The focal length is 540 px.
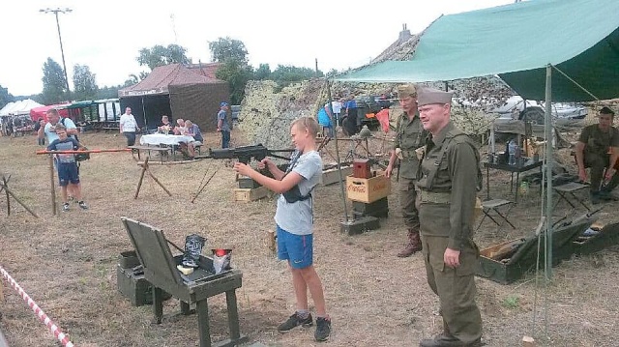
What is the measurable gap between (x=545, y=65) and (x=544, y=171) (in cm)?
95

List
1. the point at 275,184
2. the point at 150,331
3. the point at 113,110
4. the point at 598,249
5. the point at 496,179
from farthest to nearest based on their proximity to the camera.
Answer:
the point at 113,110, the point at 496,179, the point at 598,249, the point at 150,331, the point at 275,184

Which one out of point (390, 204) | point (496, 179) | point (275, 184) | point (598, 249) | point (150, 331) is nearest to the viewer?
point (275, 184)

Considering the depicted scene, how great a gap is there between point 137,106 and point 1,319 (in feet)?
78.2

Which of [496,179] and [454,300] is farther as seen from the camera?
[496,179]

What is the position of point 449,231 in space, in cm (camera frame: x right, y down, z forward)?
(85, 35, 330)

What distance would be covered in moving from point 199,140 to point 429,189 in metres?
14.4

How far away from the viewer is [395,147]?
6000mm

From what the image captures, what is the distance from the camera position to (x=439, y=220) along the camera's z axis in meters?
3.34

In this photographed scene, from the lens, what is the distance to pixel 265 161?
4168mm

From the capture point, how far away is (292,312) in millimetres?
4715

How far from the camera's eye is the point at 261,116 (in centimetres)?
1672

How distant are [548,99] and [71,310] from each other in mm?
4511

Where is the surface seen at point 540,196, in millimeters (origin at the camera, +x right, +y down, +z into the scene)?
(3580, 360, 8383)

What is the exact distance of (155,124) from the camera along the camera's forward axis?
27.4 m

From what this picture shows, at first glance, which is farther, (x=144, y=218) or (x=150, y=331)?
(x=144, y=218)

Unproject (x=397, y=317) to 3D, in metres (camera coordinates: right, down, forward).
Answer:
(0.73, 1.20, 4.48)

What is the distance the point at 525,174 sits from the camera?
936 centimetres

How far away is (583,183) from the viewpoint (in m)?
7.55

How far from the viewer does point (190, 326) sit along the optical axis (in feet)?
14.8

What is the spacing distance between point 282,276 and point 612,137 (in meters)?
5.45

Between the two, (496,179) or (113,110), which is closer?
(496,179)

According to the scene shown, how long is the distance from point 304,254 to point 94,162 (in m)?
14.4
